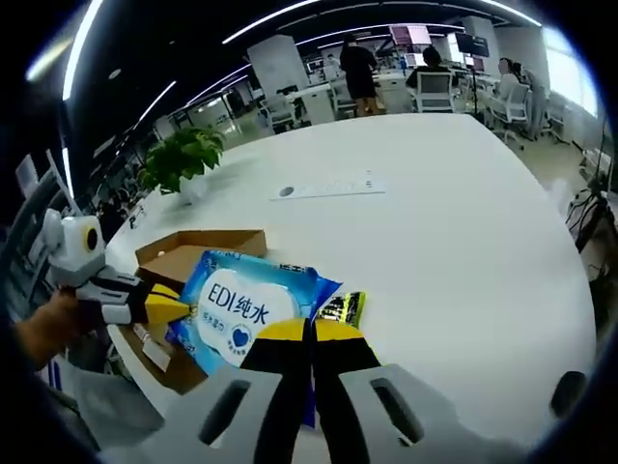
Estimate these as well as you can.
<question>What's the camera depth reading for the spot at pixel x=166, y=130? Roughly is fine. Answer in a sentence.</question>
<answer>The distance from the camera to the spot at pixel x=166, y=130 is 4582 mm.</answer>
<question>What's the distance from my viewpoint to the potted plant at x=183, y=155? Roughly is fine. Answer in a sentence.</question>
<answer>The distance between the lens and the potted plant at x=183, y=155 is 590 mm.</answer>
<question>Do you think the spot at pixel x=291, y=327 or the spot at pixel x=451, y=100 is closer to the camera? Answer in a sentence.</question>
<answer>Comparing the spot at pixel x=291, y=327 with the spot at pixel x=451, y=100, the nearer to the camera is the spot at pixel x=291, y=327.</answer>
<question>The spot at pixel x=445, y=87 and the potted plant at x=183, y=155: distance? Roughly is fine. Answer in a sentence.</question>
<answer>A string stretched from the spot at pixel x=445, y=87 to the potted plant at x=183, y=155 would measure 2522 mm.</answer>
<question>distance camera the spot at pixel x=329, y=188
Roughly is fine. Answer in a sentence.</question>
<answer>Along the camera's viewing axis, the spot at pixel x=329, y=188 is 476 mm out.</answer>
<question>Guess how far the spot at pixel x=361, y=247 is from the lens. Roughly is fine. Answer in a sentence.</question>
<answer>The z-distance from the camera to the spot at pixel x=361, y=247 is 321 mm.</answer>
